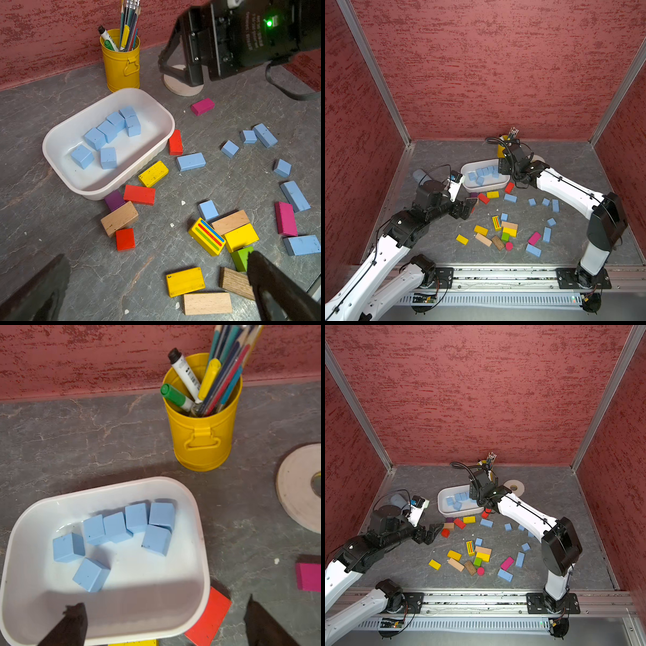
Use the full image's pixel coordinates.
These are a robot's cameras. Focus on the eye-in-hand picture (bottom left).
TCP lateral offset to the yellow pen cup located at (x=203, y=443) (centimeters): 4.8 to the right
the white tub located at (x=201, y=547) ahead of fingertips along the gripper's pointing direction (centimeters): 11.6
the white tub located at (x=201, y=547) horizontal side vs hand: right
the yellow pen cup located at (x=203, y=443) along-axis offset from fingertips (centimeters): 20.2
